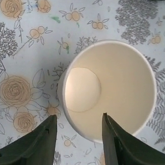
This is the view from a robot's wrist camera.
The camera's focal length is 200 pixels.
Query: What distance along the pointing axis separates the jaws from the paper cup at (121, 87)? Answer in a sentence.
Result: The paper cup at (121, 87) is 7.1 cm ahead.
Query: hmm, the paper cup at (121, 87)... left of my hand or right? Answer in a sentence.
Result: It's right for the paper cup at (121, 87).
